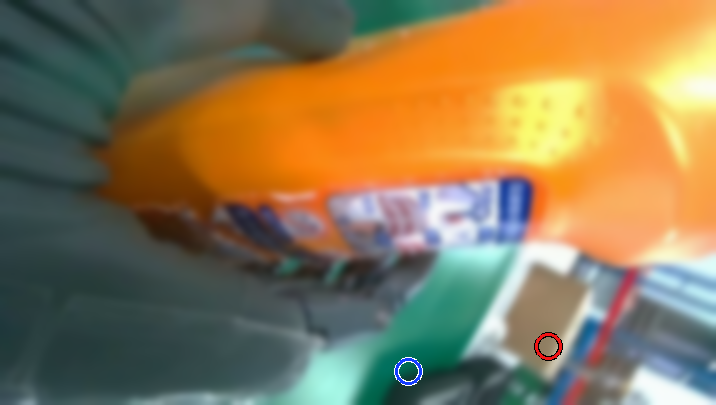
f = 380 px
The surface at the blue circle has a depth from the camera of 569 millimeters.
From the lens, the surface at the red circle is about 806 millimeters away.
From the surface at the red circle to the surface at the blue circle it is 414 millimeters.
